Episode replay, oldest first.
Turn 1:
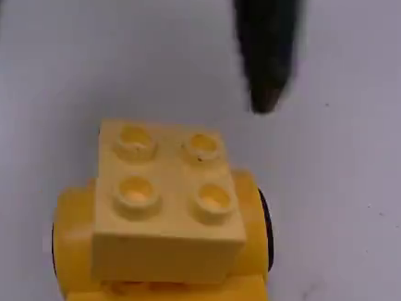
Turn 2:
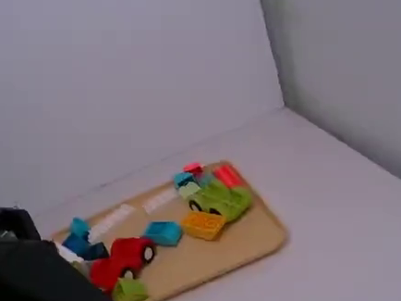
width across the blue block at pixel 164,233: 3.6 cm
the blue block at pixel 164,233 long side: 5.9 cm
